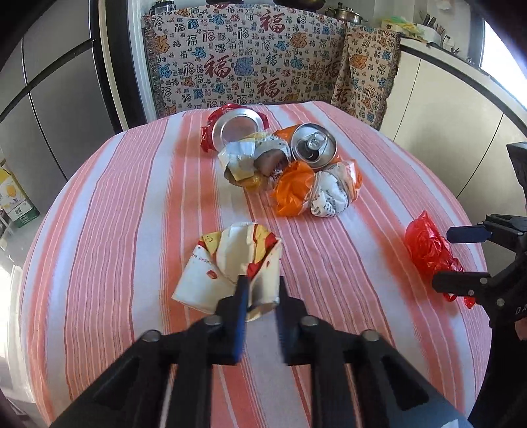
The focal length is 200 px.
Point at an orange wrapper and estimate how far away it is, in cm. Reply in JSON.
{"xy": [293, 188], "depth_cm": 17.4}
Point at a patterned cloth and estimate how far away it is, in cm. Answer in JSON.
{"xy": [250, 63], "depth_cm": 69.8}
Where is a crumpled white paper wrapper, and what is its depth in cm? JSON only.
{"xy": [227, 260], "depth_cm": 14.2}
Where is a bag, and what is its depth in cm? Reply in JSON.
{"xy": [425, 247], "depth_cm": 13.4}
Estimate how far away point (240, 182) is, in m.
0.183
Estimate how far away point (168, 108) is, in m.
0.768
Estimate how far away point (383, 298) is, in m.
0.135
